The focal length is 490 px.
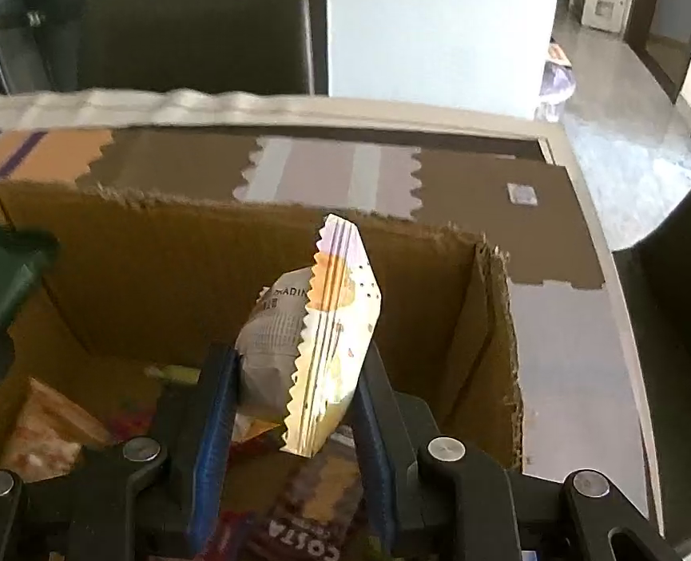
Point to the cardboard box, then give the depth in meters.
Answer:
(493,361), 0.159 meters

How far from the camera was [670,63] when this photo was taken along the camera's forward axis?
237.3 centimetres

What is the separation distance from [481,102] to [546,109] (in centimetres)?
53.3

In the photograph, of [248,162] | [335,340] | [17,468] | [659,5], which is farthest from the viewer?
[659,5]

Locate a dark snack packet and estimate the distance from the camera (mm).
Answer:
(313, 521), 227 mm

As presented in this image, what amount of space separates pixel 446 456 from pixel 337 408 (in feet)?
0.096

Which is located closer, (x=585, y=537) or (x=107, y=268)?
(x=585, y=537)

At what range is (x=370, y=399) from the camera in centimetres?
9.6

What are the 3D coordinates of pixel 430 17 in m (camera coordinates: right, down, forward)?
(0.232, -0.658, 1.110)

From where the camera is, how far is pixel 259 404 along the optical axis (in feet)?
0.334

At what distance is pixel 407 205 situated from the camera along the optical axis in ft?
1.359

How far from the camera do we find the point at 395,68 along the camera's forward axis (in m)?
1.232

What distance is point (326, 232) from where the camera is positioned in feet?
0.362

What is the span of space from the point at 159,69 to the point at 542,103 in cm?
144.1

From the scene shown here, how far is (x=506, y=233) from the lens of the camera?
0.393 m

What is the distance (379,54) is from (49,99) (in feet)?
2.957

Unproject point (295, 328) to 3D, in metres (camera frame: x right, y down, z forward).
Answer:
(-0.010, 0.010, 0.103)

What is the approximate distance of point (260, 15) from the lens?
0.578m

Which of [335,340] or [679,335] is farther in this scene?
[679,335]
